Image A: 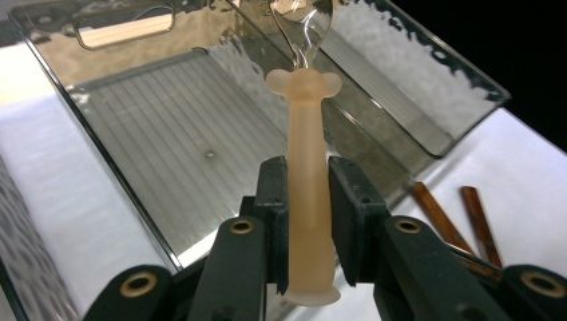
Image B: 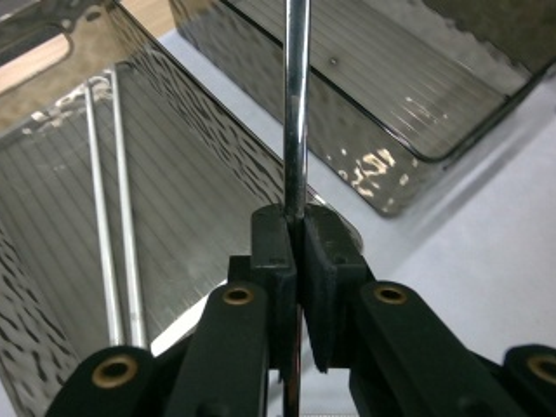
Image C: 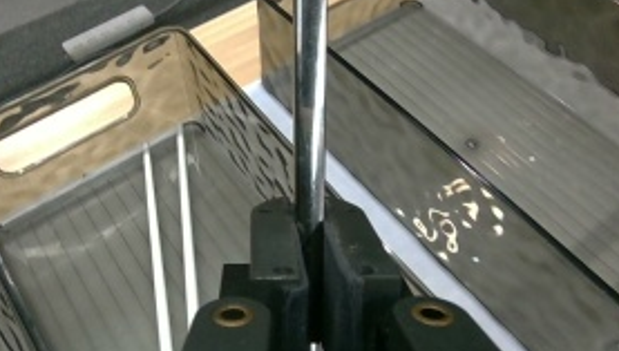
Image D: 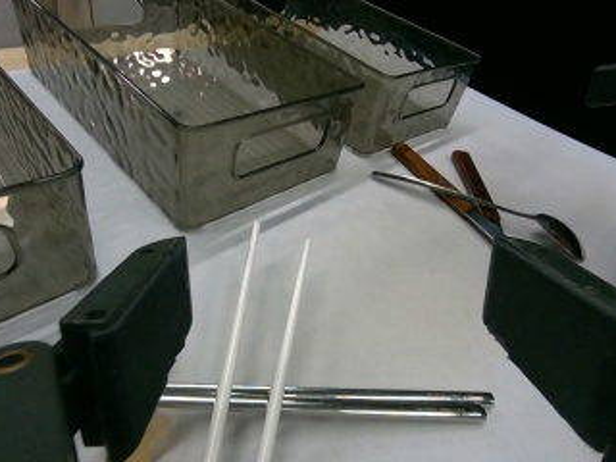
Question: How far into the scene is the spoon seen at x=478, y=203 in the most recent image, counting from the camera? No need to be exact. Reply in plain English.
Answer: Estimated at 336 millimeters.

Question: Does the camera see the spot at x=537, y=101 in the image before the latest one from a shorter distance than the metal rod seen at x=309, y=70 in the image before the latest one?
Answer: No

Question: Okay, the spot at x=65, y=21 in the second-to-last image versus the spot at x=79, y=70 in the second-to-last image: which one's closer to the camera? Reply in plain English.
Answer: The spot at x=79, y=70 in the second-to-last image is closest.

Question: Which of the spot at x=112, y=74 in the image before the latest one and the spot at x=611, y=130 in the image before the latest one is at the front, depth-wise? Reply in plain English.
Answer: That would be the spot at x=112, y=74 in the image before the latest one.

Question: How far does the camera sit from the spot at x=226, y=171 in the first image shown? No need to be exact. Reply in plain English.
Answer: I'd estimate 251 millimeters.

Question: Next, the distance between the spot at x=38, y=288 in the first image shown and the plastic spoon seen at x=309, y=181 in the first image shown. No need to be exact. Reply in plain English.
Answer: Straight line: 148 millimeters.

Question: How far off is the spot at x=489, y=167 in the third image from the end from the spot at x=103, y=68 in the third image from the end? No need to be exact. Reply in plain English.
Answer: About 312 millimeters.

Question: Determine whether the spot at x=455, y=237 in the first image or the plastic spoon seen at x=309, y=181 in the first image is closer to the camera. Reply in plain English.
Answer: Closer: the plastic spoon seen at x=309, y=181 in the first image

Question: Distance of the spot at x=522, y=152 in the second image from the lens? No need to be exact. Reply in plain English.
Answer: That's 281 millimeters.

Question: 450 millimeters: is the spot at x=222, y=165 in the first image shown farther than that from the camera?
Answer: No

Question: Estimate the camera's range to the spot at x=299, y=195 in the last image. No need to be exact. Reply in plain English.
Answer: I'd say 318 millimeters.

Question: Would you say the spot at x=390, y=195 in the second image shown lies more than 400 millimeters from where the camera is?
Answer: No

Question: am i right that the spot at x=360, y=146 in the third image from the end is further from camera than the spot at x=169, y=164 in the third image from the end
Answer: No

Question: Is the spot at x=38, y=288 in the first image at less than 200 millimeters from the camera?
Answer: Yes

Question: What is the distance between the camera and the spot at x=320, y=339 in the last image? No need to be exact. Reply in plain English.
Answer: Close to 229 millimeters.

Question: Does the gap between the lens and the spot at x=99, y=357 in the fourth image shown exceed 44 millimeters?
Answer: Yes

